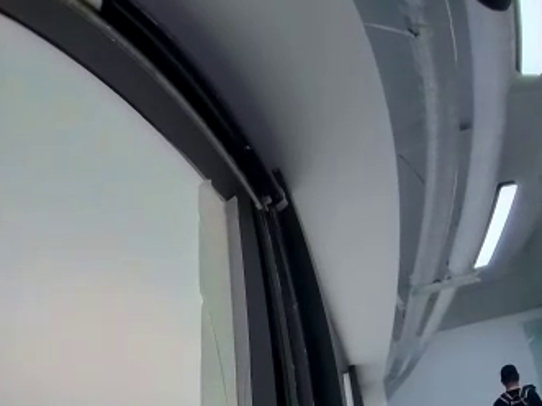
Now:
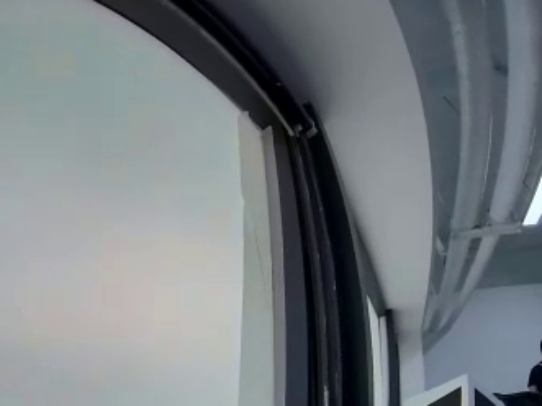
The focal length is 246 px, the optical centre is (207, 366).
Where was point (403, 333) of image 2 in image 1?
[367, 384]
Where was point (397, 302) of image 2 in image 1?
[360, 358]
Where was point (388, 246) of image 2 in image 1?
[352, 308]
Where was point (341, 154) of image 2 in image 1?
[308, 222]
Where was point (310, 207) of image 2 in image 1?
[282, 296]
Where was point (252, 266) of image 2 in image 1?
[212, 379]
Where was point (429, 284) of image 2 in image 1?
[391, 339]
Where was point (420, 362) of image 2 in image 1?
out of view
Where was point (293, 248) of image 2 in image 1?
[262, 349]
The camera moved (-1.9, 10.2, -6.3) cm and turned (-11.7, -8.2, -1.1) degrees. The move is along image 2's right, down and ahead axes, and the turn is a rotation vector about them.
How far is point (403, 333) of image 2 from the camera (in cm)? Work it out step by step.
Match in image 1: (367, 384)
Lens distortion: too large to triangulate
Estimated depth: about 213.2 cm
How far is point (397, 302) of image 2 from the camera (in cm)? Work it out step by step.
Match in image 1: (360, 358)
Lens distortion: too large to triangulate
Estimated depth: about 146.9 cm
